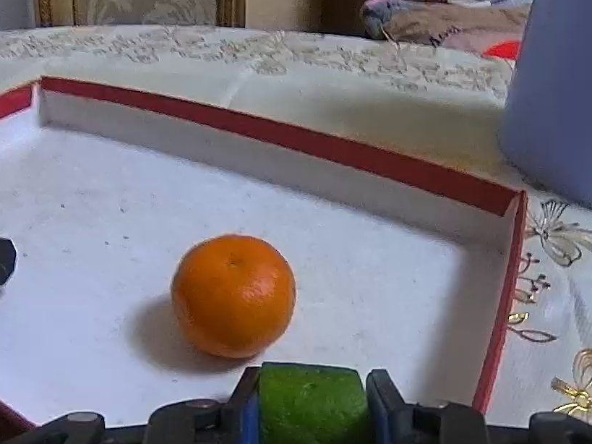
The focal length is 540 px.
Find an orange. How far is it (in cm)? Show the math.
Position in the image: (232, 288)
Edges: (171, 285), (294, 306)
Size in the image = √((294 - 171)² + (306 - 285)²) = 125 px
Real size ≈ 4.2 cm
Distance from the camera = focal length × real size / size in the image = 540 × 4.2 / 125 = 18.1 cm
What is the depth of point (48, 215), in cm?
25.3
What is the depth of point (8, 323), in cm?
19.2
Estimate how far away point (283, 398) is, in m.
0.122
